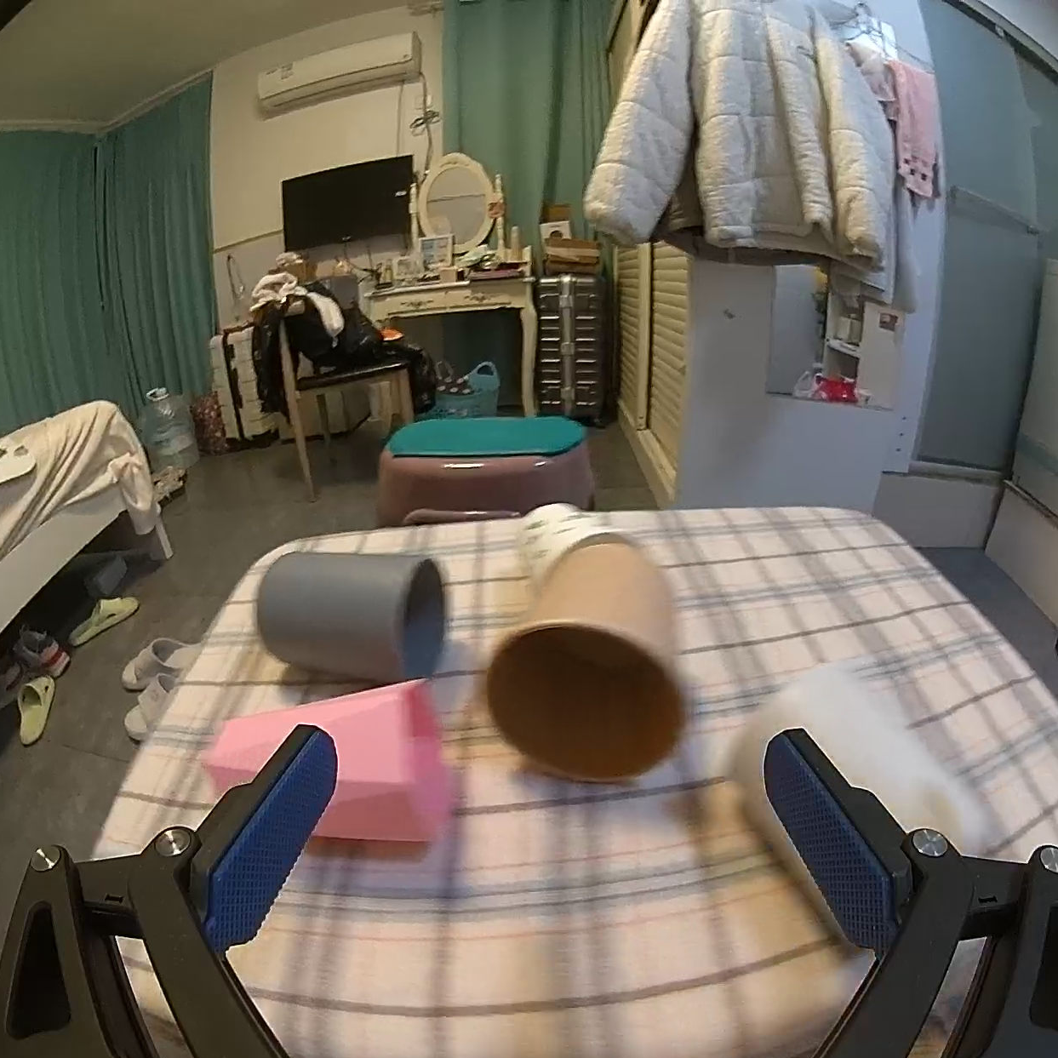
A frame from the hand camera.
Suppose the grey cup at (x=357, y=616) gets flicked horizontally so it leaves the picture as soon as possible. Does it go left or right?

left

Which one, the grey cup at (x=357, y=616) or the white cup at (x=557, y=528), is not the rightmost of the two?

the grey cup

